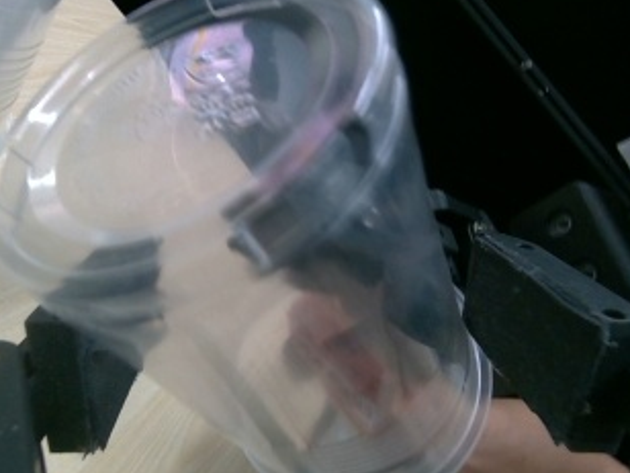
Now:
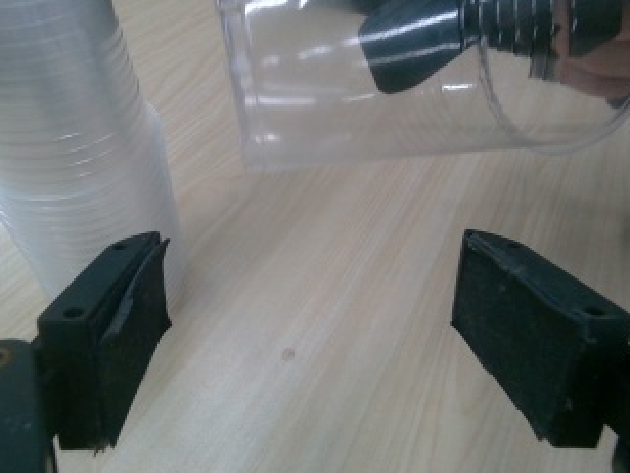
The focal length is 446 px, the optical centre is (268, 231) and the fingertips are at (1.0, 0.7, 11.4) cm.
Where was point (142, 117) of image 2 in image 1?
out of view
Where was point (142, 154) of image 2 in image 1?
out of view
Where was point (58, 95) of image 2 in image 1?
out of view
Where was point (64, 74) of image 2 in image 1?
out of view
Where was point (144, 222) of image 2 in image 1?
out of view
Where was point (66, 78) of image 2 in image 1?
out of view
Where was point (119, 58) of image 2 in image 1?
[16, 71]
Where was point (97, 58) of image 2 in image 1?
out of view
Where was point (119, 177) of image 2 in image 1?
out of view
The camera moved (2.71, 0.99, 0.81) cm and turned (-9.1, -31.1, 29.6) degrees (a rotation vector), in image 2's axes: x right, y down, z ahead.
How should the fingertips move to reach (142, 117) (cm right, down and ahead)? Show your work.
Match in image 1: out of view, so can't triangulate
Estimated depth ≈ 16.4 cm
Right of the camera = (x - centre x) × depth / focal length = (142 - 268) × 16.4 / 446 = -4.6 cm
Down from the camera = (y - centre y) × depth / focal length = (117 - 231) × 16.4 / 446 = -4.2 cm
Offset = (right, down, depth) - fingertips = (-4.6, -4.2, 16.4) - (1.0, 0.7, 11.4) = (-5.6, -4.9, 5.0) cm
Would closing now pinch that exact spot? no
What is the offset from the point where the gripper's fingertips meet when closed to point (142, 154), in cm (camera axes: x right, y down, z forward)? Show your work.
Match in image 1: out of view, so can't triangulate
Estimated depth ≈ 16.7 cm
Right of the camera = (x - centre x) × depth / focal length = (142 - 268) × 16.7 / 446 = -4.7 cm
Down from the camera = (y - centre y) × depth / focal length = (154 - 231) × 16.7 / 446 = -2.9 cm
Offset = (right, down, depth) - fingertips = (-4.7, -2.9, 16.7) - (1.0, 0.7, 11.4) = (-5.7, -3.6, 5.3) cm
Would closing now pinch that exact spot? no
